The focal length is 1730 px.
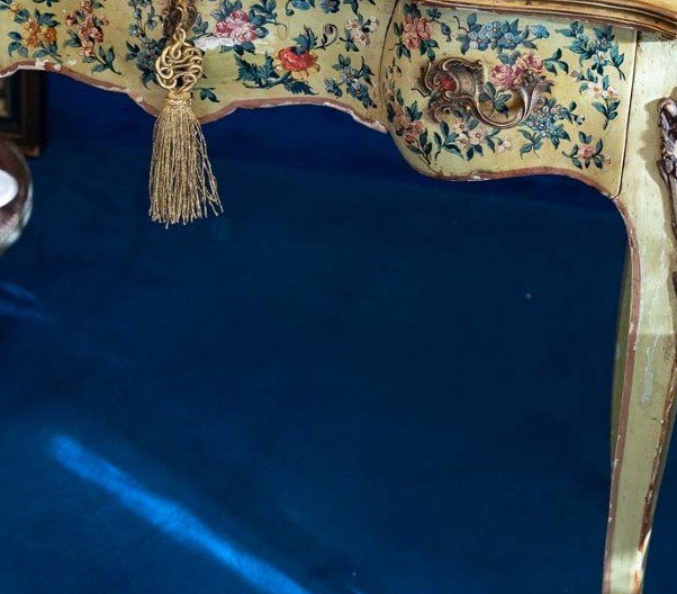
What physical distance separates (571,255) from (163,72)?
138 centimetres

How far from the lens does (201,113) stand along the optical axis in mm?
1634

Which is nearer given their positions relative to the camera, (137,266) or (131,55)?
(131,55)

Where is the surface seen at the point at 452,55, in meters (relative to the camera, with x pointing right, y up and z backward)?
(0.10, 0.21, -1.50)

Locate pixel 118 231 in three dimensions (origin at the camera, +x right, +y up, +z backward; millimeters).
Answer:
(-363, 109, -2850)

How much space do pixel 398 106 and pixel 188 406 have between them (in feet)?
3.20

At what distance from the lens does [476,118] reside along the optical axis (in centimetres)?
153

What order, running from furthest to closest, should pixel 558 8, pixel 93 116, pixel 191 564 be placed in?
pixel 93 116
pixel 191 564
pixel 558 8

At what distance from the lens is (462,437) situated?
2402 millimetres

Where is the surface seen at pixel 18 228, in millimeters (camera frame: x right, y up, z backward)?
(-467, 99, -2510)

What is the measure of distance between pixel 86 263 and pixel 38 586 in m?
0.77

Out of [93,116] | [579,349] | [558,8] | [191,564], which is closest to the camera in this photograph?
[558,8]

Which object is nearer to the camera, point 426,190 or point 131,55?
point 131,55

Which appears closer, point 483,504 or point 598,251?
point 483,504

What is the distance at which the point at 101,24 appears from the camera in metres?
1.62

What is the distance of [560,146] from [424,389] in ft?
3.29

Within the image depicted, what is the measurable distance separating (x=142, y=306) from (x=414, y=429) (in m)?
0.50

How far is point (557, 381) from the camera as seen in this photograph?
2.53 meters

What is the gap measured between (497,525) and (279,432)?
338 mm

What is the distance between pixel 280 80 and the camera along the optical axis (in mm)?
1612

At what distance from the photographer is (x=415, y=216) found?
2.94m

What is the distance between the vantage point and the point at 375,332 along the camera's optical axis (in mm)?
2622

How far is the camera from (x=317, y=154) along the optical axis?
307 cm
